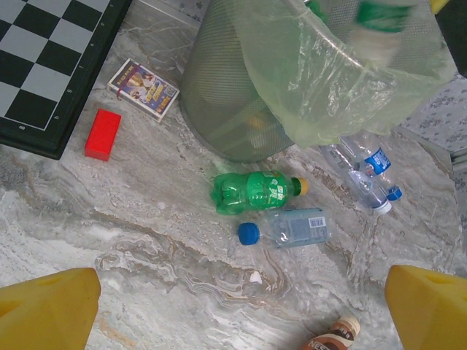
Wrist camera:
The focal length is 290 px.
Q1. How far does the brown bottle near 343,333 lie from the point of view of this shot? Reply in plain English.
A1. Estimated at 439 mm.

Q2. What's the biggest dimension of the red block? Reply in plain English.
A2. 64 mm.

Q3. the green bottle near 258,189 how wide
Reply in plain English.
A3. It measures about 55 mm.

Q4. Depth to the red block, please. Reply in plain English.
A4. That's 367 mm.

